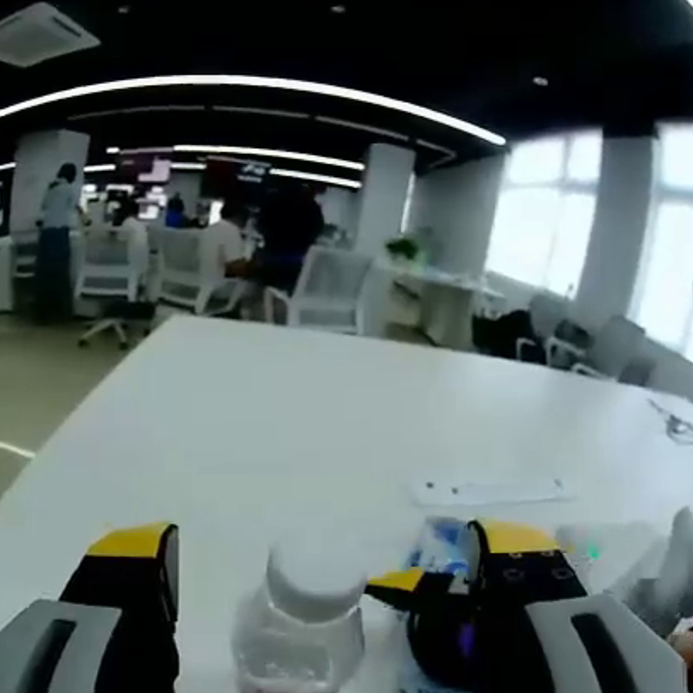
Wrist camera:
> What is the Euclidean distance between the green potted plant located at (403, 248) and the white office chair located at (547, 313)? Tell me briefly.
Straight line: 1.584 metres.
